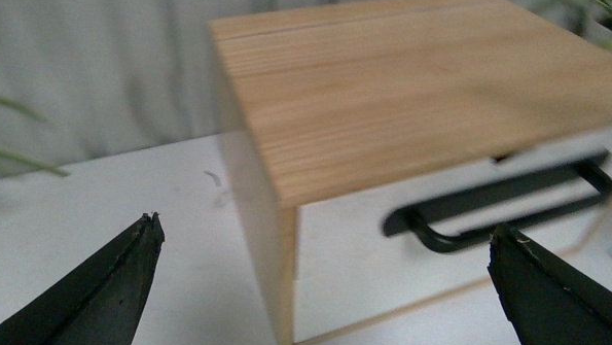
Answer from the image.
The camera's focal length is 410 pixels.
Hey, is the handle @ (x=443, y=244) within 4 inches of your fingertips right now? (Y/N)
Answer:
N
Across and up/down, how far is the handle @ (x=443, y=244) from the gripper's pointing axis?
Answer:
3.9 inches right; 5.2 inches down
